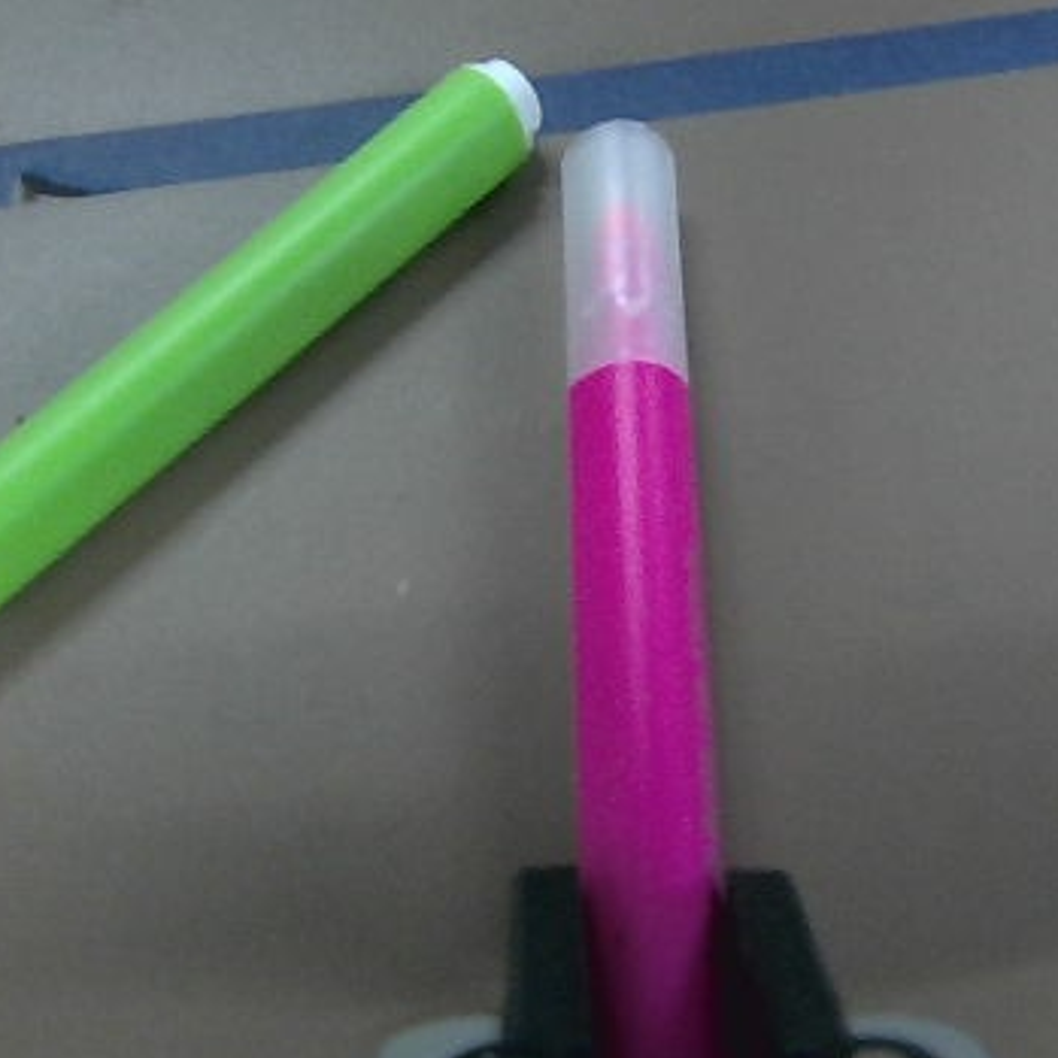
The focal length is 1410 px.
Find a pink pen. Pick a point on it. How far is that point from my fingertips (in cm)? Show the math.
Where the fingertips would meet: pixel (652, 965), depth ≈ 16.0 cm
Pink pen: pixel (647, 789), depth ≈ 15.1 cm
Forward = object depth - fingertip depth = 15.1 - 16.0 = -0.9 cm
Right of the fingertips ≈ -0.1 cm
Down from the fingertips ≈ -2.2 cm
Straight-line distance = √(forward² + right² + down²) = √((-0.9)² + (-0.1)² + (-2.2)²) = 2.4 cm
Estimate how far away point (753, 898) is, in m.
0.15
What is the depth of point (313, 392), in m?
0.19
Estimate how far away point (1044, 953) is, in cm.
16.5
